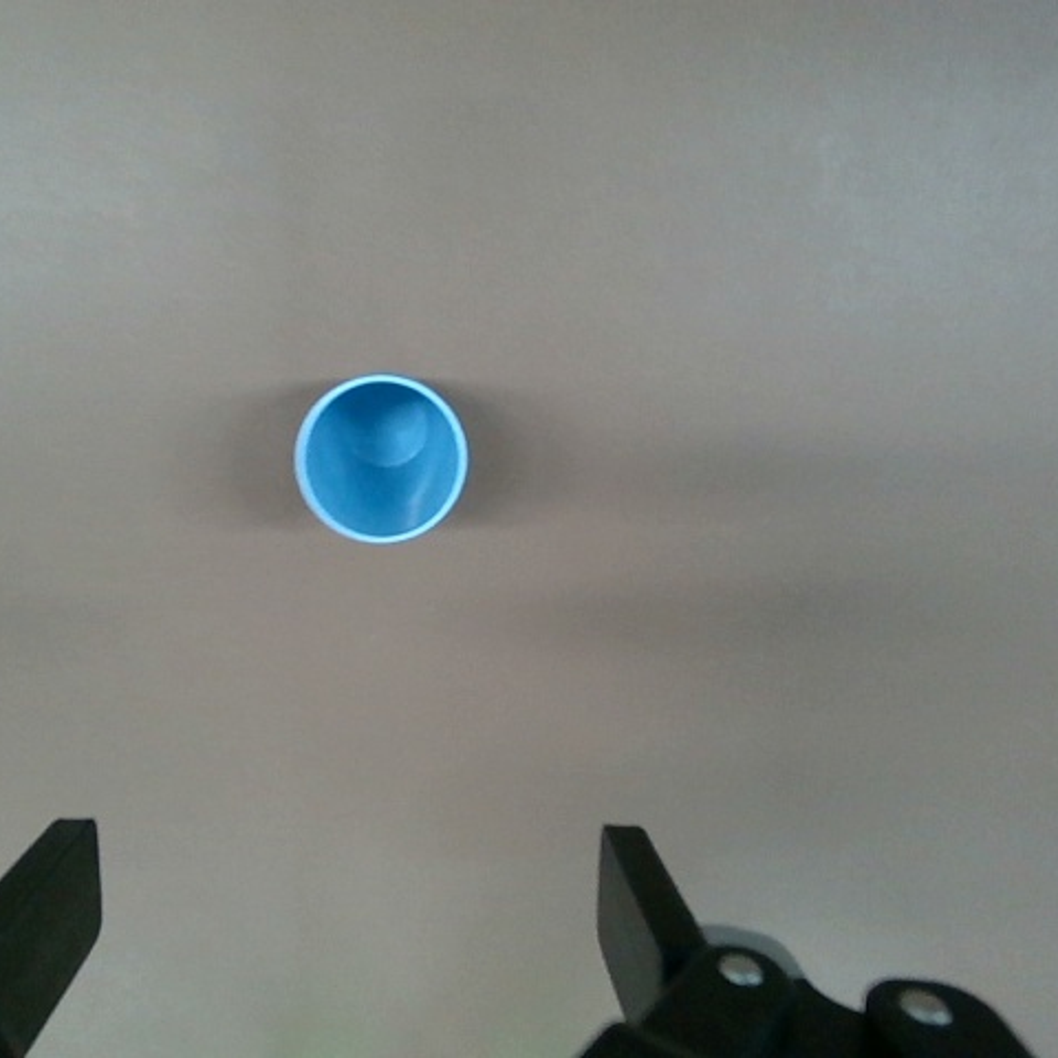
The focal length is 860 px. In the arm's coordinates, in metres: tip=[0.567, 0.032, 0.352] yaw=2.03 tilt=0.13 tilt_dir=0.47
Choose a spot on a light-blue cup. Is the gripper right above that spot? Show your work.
Light-blue cup: pixel (380, 446)
Where the gripper would land: (384, 519)
Offset right in the image: about -0.005 m
Offset up in the image: about 0.025 m
Image right, in the arm's axes = (cos(yaw), sin(yaw)) = (cos(2.03), sin(2.03)) = (-0.443, 0.896)
Image up, in the arm's axes = (-sin(yaw), cos(yaw)) = (-0.896, -0.443)
Move = offset right * image right + offset up * image up = -0.005 * (-0.443, 0.896) + 0.025 * (-0.896, -0.443) = (-0.020, -0.016) m
Target = tip + move = (0.567, 0.032) + (-0.020, -0.016) = (0.547, 0.016) m
Length of the move = sqrt((-0.020)^2 + (-0.016)^2) = 0.026 m
Lined up (within 0.02 m)? 0.026 >= 0.02, so no
